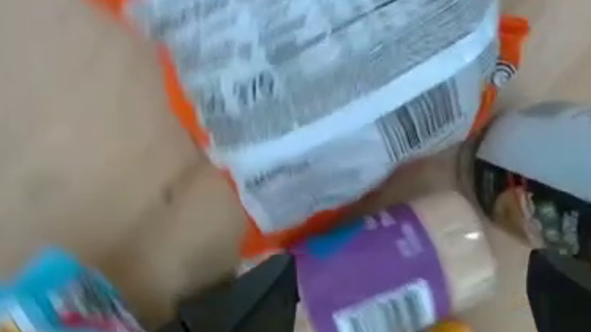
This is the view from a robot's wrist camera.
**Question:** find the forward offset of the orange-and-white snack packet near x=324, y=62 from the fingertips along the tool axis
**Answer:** Approx. 1.9 in.

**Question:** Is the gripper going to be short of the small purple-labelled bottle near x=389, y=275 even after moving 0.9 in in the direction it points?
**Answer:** Yes.

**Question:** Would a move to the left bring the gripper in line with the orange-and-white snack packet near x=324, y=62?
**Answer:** Yes.

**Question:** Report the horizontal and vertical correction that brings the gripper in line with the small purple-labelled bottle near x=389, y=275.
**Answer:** Left by 0.0 in and down by 1.3 in.

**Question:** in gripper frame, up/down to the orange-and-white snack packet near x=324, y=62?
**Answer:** Up by 1.4 in.

